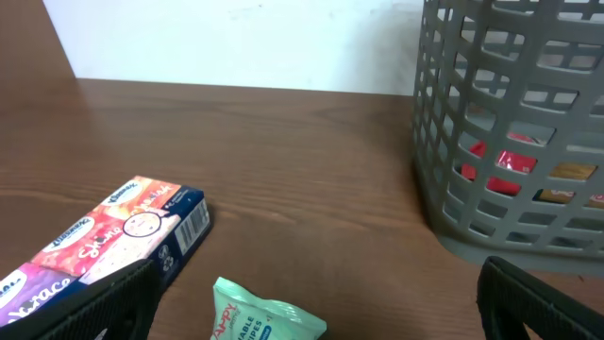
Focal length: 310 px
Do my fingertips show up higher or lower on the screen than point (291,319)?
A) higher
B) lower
A
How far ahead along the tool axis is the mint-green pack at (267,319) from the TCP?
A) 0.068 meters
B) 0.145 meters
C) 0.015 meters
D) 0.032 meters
A
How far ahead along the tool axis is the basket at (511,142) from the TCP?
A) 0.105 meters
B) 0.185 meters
A
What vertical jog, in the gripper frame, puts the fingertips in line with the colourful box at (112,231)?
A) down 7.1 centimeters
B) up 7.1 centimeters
A
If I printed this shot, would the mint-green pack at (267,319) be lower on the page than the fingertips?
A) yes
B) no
A
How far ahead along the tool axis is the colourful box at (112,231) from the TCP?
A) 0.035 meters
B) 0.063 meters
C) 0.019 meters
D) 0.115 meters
D
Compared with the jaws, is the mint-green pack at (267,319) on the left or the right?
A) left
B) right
A
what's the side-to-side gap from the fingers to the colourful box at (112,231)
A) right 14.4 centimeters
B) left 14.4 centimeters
B
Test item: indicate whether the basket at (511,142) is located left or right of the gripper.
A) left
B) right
B
